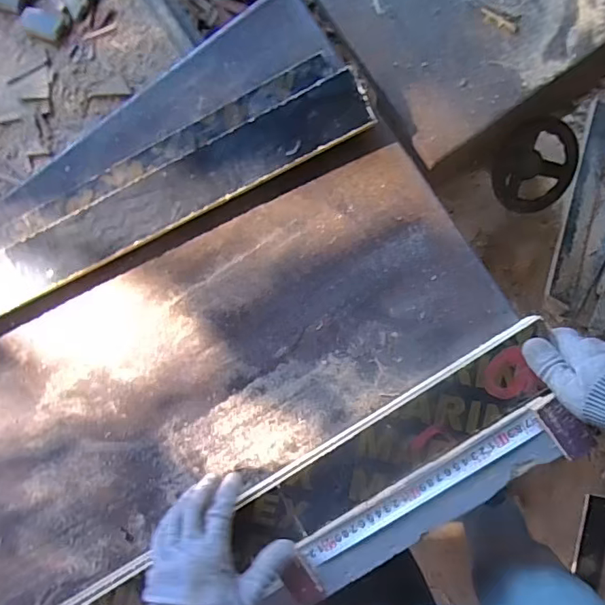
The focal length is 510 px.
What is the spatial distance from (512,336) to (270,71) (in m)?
0.379

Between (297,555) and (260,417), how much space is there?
15.0 cm

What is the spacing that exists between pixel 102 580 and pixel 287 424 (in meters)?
0.282

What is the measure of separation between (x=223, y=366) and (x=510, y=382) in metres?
0.308

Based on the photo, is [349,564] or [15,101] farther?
[15,101]

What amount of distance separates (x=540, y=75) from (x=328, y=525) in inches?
20.40

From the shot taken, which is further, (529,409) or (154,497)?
(154,497)

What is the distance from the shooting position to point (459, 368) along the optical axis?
504mm

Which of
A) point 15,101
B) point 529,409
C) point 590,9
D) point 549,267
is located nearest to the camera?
point 529,409

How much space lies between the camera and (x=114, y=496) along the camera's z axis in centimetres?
59.3

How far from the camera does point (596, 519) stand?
1.226 metres

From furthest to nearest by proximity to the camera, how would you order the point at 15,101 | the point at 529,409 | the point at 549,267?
the point at 549,267
the point at 15,101
the point at 529,409

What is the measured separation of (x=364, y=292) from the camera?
55.6 cm

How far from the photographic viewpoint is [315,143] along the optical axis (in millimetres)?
528

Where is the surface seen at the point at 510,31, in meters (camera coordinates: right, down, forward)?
(0.217, -0.281, 0.536)

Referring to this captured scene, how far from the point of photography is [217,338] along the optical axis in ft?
1.891

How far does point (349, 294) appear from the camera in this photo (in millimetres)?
558

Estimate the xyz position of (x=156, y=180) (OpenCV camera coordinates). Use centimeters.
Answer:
(-15.7, -13.0, 55.1)

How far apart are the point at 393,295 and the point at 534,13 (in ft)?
1.068

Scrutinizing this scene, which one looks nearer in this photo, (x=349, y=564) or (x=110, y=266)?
(x=349, y=564)

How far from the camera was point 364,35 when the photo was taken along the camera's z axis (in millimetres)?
554

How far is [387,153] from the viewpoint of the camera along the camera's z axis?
54.9 centimetres

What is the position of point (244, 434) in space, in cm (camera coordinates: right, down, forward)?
(-6.7, 15.1, 57.4)
